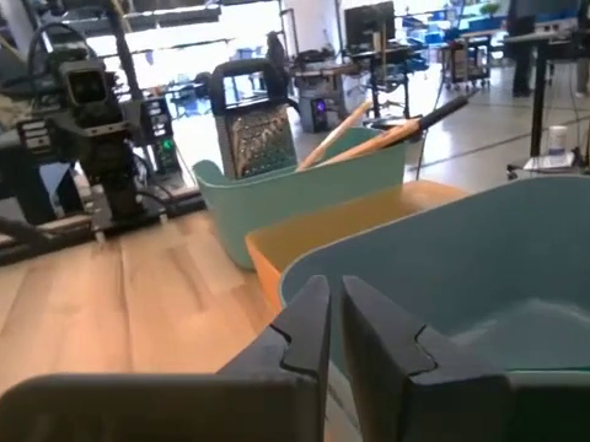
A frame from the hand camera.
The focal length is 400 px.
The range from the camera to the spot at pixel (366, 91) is 4865 millimetres.
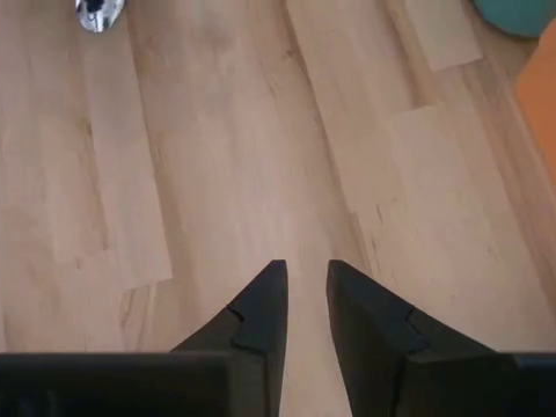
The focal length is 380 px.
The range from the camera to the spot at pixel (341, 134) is 289 millimetres.
